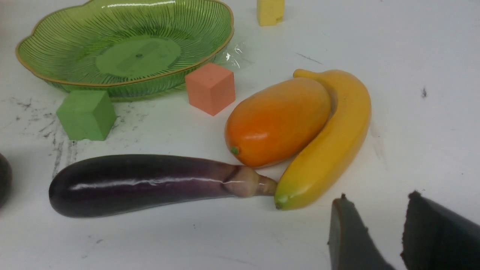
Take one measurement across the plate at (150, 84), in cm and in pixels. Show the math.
Physical size ≈ 22.6 cm
Opposite edges: (15, 50), (222, 50)
Apparent size = 222 - 15 = 207 px
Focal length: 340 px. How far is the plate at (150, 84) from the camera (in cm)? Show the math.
Distance from the camera = focal length × physical size / apparent size = 340 × 22.6 / 207 = 37.1 cm
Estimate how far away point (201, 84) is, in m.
0.330
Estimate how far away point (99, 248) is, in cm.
24.3
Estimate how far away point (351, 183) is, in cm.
27.9
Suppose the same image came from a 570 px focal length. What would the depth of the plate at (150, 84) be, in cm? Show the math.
Distance from the camera = focal length × physical size / apparent size = 570 × 22.6 / 207 = 62.2 cm
